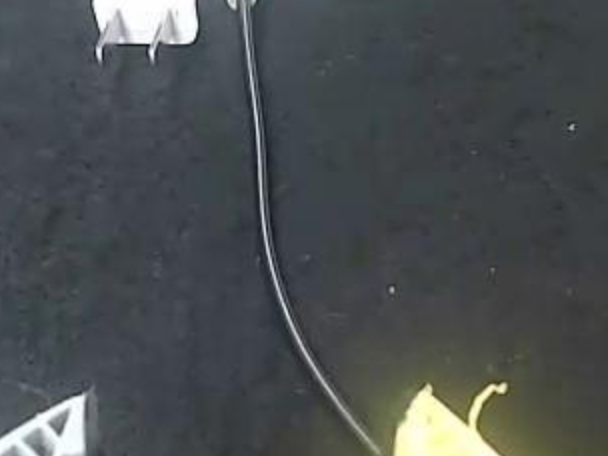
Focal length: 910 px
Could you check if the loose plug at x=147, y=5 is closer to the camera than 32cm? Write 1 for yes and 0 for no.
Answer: 1
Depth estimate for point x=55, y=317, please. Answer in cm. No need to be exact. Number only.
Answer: 18
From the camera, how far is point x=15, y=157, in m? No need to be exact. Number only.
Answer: 0.20
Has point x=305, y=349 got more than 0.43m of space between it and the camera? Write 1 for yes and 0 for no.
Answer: 0
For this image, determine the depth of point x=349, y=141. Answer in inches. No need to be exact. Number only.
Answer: 9
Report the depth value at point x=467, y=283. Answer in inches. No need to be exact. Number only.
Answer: 8
